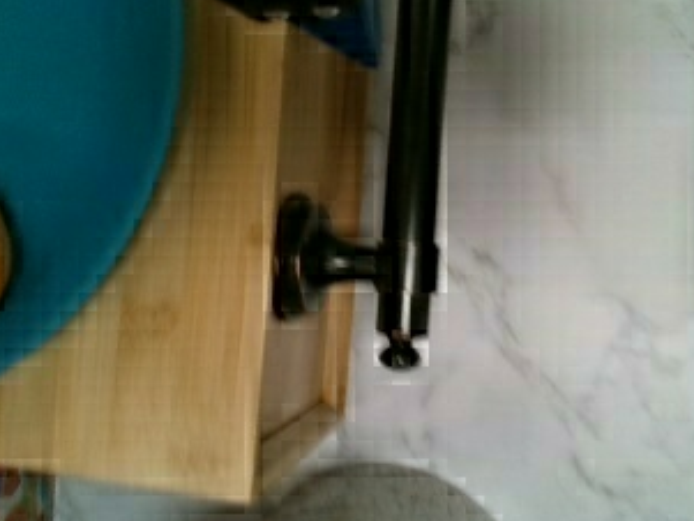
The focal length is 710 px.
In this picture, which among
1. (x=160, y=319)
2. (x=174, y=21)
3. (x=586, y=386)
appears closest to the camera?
(x=174, y=21)

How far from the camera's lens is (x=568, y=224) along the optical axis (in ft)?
1.126

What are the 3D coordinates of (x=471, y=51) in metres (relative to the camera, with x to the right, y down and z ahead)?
(0.063, -0.106, 0.357)

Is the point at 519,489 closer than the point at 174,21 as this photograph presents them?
No

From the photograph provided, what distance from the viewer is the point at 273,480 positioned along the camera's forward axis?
10.48 inches

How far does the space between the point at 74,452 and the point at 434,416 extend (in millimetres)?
171

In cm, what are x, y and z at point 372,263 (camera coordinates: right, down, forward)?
(1.0, 0.1, 27.9)

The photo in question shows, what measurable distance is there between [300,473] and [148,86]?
0.218 meters

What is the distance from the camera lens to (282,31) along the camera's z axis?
245 millimetres

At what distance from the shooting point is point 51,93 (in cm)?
26.9

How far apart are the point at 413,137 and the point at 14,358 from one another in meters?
0.157

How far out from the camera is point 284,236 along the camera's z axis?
0.271m

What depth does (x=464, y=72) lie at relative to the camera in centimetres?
35.8

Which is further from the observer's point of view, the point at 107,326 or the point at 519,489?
the point at 519,489

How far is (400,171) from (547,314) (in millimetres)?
123

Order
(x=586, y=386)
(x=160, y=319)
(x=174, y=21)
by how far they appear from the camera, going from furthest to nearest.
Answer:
(x=586, y=386), (x=160, y=319), (x=174, y=21)

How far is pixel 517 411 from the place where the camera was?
1.145ft

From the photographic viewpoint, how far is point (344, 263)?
0.915 feet

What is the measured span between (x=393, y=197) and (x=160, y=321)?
0.096 meters

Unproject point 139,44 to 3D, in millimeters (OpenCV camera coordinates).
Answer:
(-70, -73, 247)

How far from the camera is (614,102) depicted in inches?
13.27

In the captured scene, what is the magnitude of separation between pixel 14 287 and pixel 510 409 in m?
0.225

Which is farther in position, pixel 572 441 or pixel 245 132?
pixel 572 441
